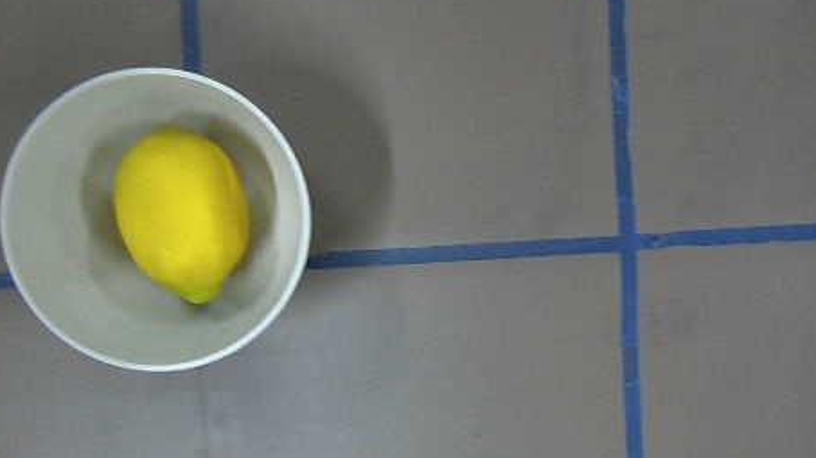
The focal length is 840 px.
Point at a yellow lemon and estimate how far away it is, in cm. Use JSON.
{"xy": [178, 196], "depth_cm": 42.3}
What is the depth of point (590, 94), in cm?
48.2
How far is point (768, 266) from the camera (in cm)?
49.2
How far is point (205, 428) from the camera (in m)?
0.490
